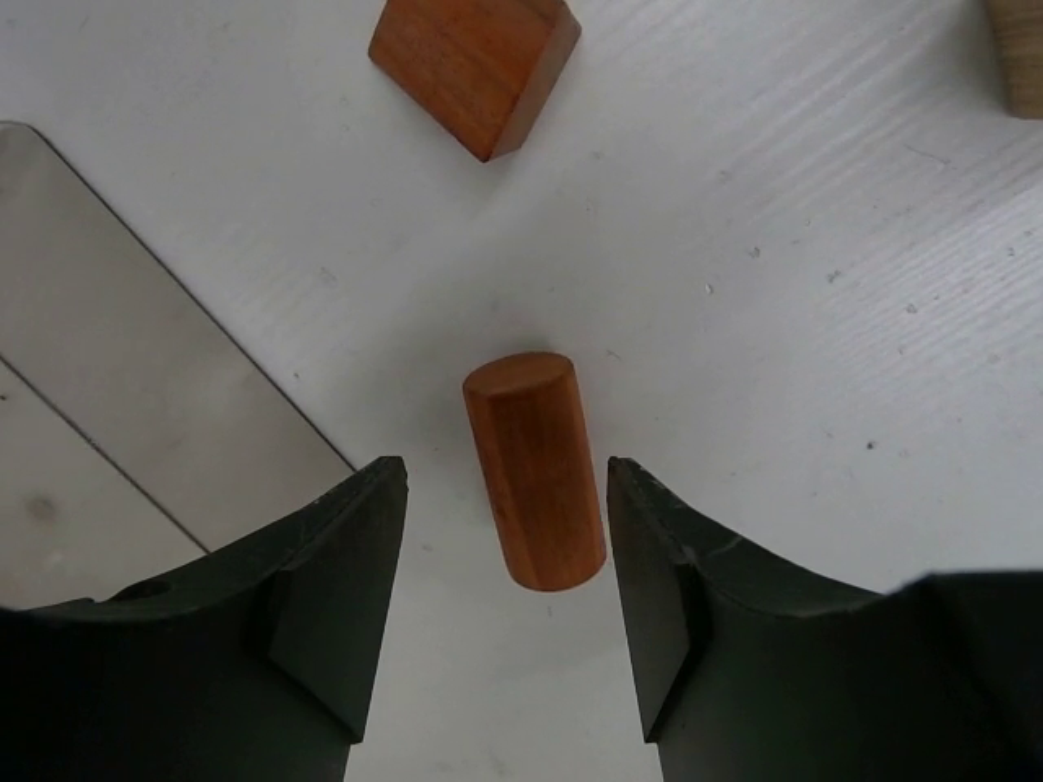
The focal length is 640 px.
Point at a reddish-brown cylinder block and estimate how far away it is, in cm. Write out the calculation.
Location: (535, 468)
Edge pixels: (512, 356), (570, 587)
Size in pixels = √((570 − 512)² + (587 − 356)²) = 238 px
True size ≈ 6.4 cm
Distance from the camera = focal length × true size ÷ size in pixels = 640 × 6.4 ÷ 238 = 17.2 cm
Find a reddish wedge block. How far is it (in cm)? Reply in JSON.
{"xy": [473, 57], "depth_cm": 11.9}
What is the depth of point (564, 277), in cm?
16.4
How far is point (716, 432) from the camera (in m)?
0.175
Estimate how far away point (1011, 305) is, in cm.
14.9
